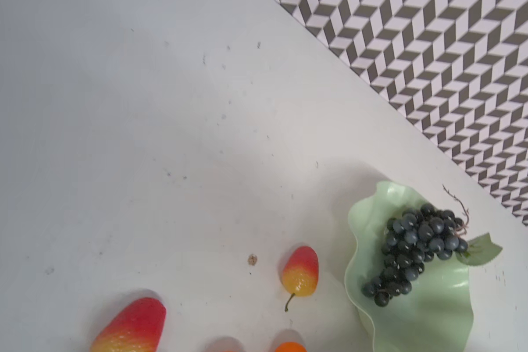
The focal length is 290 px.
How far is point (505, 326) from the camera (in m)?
0.539
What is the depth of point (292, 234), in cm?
34.8
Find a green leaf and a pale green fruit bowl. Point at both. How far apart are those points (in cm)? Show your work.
Green leaf: pixel (483, 249), depth: about 36.2 cm
Pale green fruit bowl: pixel (419, 329), depth: about 38.9 cm
Difference in the image plane: about 12.2 cm
Depth difference = 38.9 - 36.2 = 2.7 cm
Total distance = sqrt(difference in the image plane^2 + depth difference^2) = sqrt(12.2^2 + 2.7^2) = 12.5 cm
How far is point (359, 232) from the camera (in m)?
0.391
